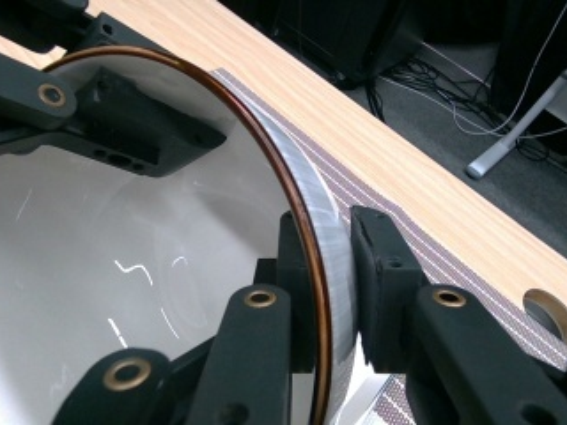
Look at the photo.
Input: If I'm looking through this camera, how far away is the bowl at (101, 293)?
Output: 13.7 cm.
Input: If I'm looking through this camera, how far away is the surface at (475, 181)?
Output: 154.9 cm.
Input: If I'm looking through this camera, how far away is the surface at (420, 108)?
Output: 179.9 cm.
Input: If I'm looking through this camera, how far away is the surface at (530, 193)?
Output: 160.8 cm.
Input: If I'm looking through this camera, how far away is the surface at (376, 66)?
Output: 156.9 cm.
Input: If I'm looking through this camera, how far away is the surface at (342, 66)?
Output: 160.1 cm.
